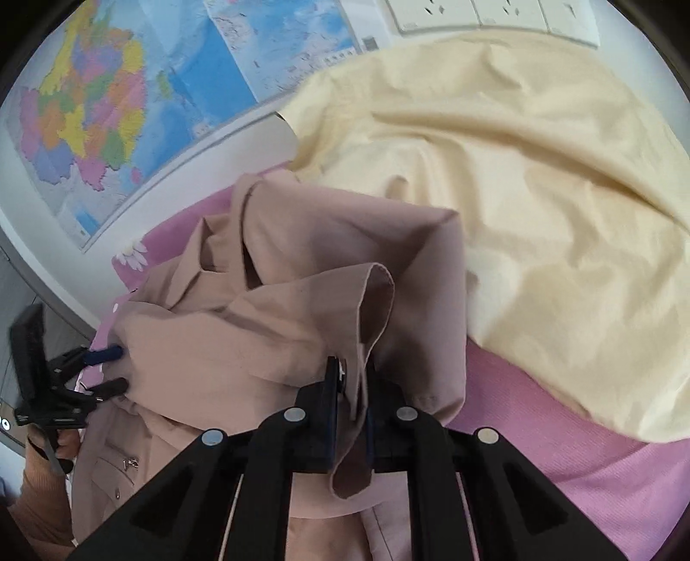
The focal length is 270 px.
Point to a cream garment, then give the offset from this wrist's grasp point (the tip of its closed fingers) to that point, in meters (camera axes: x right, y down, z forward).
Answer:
(538,207), offset (0.130, -0.098, 0.008)

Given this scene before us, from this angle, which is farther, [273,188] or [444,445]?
[273,188]

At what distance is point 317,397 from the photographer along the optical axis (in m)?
0.088

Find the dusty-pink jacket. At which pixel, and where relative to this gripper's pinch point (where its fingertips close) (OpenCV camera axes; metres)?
(224,345), offset (-0.097, 0.001, 0.064)

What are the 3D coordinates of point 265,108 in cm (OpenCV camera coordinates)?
(-10.4, -24.3, 26.7)

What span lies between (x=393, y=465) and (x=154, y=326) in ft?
0.825

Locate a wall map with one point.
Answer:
(129, 99)

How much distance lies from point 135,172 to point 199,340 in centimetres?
39.8

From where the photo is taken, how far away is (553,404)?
5.05 inches

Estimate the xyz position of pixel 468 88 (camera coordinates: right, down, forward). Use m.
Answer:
(0.109, -0.185, 0.162)

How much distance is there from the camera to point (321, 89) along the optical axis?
0.601ft

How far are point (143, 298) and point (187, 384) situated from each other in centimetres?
22.8

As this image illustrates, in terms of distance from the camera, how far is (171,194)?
0.383 meters

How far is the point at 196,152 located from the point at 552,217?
0.446 m

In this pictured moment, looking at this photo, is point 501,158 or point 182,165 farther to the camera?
point 182,165

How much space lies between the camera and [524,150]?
0.132 m

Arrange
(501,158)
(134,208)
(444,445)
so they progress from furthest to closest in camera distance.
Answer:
(134,208)
(501,158)
(444,445)

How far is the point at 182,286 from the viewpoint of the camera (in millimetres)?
300

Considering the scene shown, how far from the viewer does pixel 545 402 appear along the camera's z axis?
0.430ft

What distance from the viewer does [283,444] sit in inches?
2.50

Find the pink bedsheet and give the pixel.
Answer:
(560, 453)
